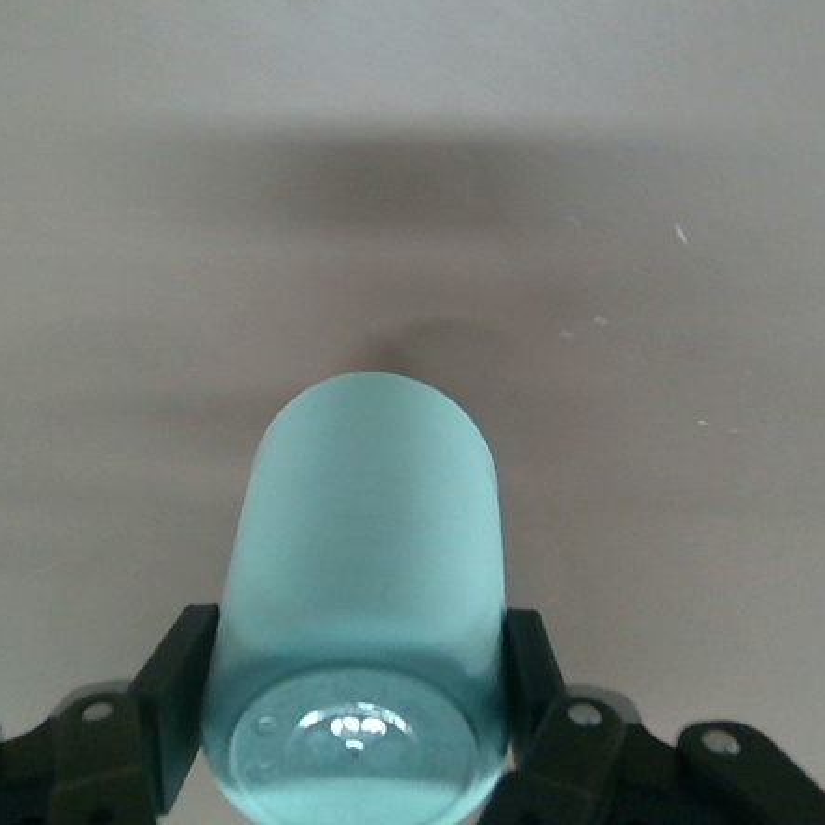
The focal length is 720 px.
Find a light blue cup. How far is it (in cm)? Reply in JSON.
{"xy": [354, 704], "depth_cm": 11.5}
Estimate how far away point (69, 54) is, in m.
0.24
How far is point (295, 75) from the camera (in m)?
0.24
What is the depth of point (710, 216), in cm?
25.8
